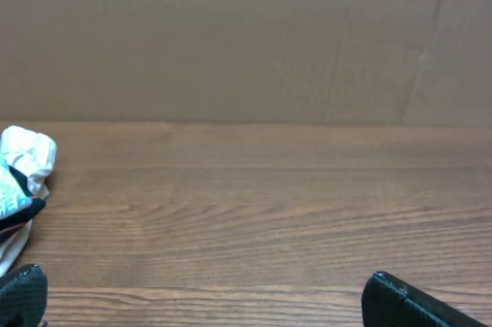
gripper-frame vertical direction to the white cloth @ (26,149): Down.
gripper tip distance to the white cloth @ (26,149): 36 centimeters.
